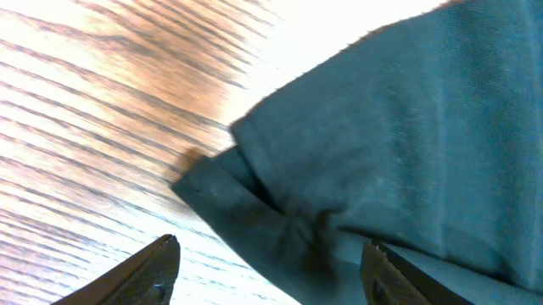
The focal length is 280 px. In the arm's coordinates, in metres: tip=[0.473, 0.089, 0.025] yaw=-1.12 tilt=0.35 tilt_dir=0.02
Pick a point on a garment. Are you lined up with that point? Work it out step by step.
Garment: at (387, 152)
Going straight down, the gripper lands at: (260, 220)
Error right in the picture: about 0.060 m
Error up in the picture: about 0.029 m
Picture right, in the arm's axes = (cos(yaw), sin(yaw)) = (cos(-1.12), sin(-1.12)) = (0.436, -0.900)
Picture up, in the arm's axes = (-sin(yaw), cos(yaw)) = (0.900, 0.436)
Move = error right * picture right + error up * picture up = 0.060 * (0.436, -0.900) + 0.029 * (0.900, 0.436) = (0.052, -0.041) m
Target = tip + move = (0.473, 0.089) + (0.052, -0.041) = (0.525, 0.048) m
Length of the move = sqrt(0.052^2 + (-0.041)^2) = 0.066 m
Lined up (within 0.02 m)? 0.066 >= 0.02, so no
